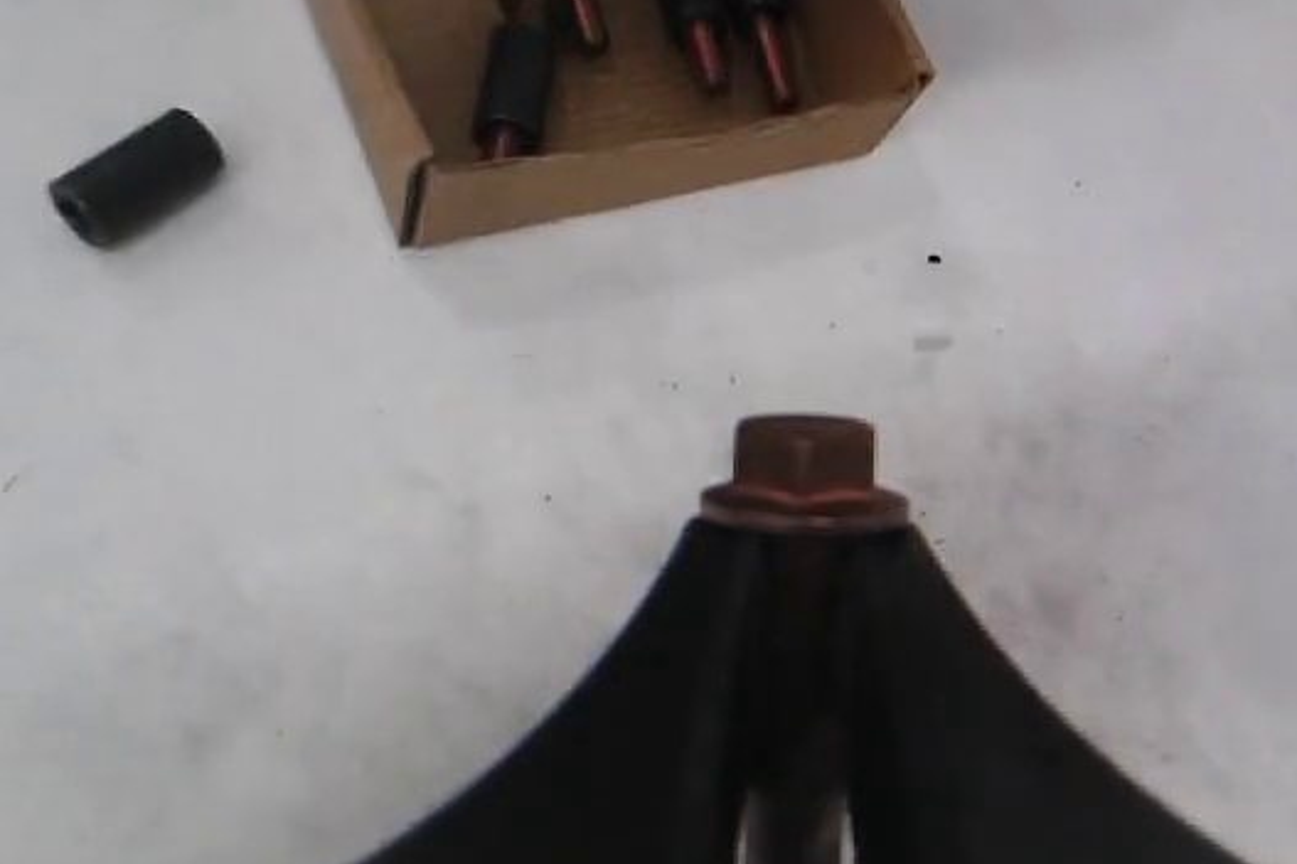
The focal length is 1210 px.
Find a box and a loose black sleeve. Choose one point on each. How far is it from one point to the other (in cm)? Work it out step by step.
Box: pixel (648, 178), depth ~ 34.7 cm
Loose black sleeve: pixel (139, 178), depth ~ 30.3 cm
Offset across the image ~ 12.0 cm
Depth offset = 34.7 - 30.3 = 4.4 cm
Total distance = sqrt(offset across the image**2 + depth offset**2) = sqrt(12.0**2 + 4.4**2) = 12.8 cm
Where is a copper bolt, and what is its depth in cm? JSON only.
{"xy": [806, 461], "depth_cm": 11.0}
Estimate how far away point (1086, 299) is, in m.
0.422
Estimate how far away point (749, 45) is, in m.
0.408
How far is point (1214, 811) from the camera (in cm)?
33.9
